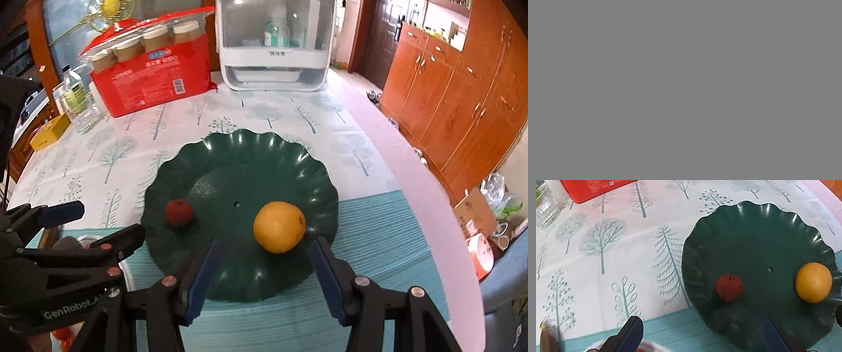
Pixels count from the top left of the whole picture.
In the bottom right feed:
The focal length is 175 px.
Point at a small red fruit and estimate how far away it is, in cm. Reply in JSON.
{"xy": [729, 286], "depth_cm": 19.5}
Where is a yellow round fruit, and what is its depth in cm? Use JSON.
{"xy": [814, 282], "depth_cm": 18.1}
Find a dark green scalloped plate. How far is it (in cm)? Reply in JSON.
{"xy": [759, 239], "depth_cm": 25.6}
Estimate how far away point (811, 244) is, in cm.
24.4
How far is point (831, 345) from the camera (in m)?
0.18
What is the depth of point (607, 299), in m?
0.22
